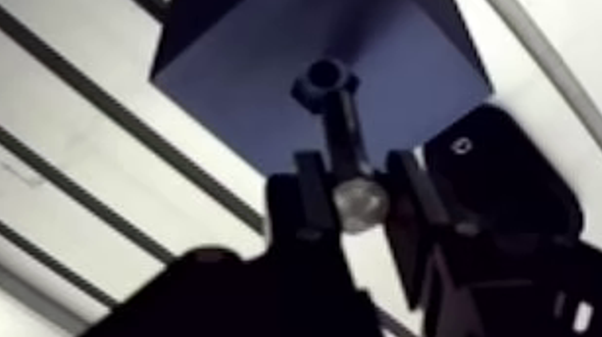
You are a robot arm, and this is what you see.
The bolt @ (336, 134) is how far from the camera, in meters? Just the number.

0.189

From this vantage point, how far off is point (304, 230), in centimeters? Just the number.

14.2

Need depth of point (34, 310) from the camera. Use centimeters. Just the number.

38.1

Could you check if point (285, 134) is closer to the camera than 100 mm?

No

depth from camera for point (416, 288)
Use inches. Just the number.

6.1

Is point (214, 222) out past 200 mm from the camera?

Yes

